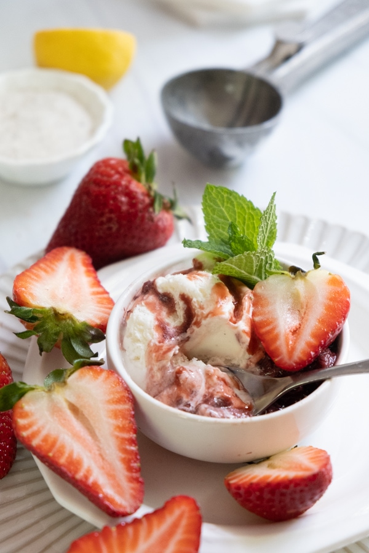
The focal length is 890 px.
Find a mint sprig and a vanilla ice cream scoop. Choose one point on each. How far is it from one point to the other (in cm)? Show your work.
Mint sprig: at (238, 236), depth ≈ 33.7 cm
Vanilla ice cream scoop: at (192, 341), depth ≈ 31.7 cm
Offset across the image ≈ 4.2 cm
Depth offset = 33.7 − 31.7 = 2.0 cm
Distance = √(offset across the image² + depth offset²) = √(4.2² + 2.0²) = 4.7 cm
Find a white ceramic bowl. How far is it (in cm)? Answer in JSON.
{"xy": [210, 428], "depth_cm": 29.3}
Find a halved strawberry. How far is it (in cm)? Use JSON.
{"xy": [62, 302], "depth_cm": 34.1}
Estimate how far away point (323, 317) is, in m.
0.309
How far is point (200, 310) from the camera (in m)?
0.316
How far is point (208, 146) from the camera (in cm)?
48.7
